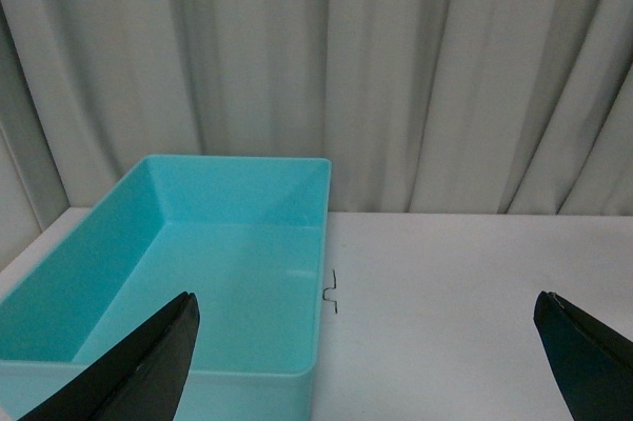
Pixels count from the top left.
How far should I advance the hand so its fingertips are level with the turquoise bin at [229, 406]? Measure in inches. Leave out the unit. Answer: 4.0
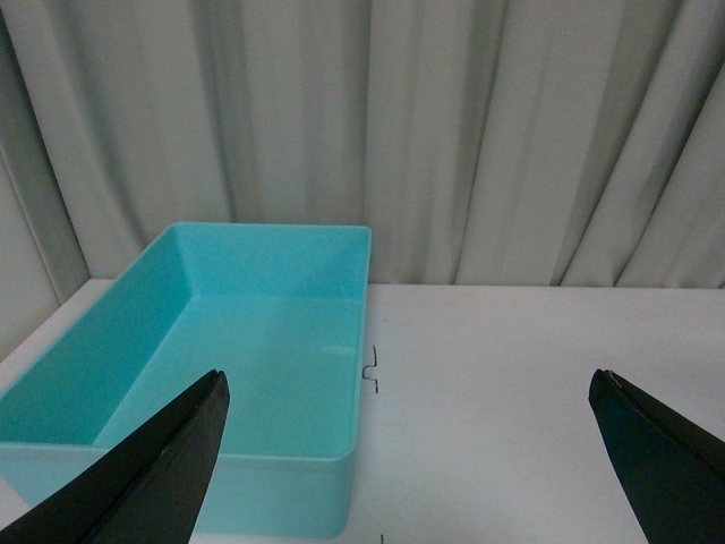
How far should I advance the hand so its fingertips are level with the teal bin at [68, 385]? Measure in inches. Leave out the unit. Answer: 7.7
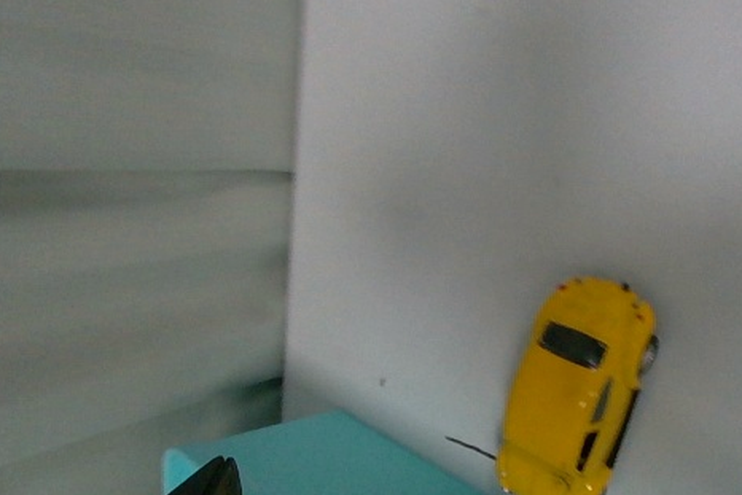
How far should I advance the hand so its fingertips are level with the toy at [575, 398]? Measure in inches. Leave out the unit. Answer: 4.5
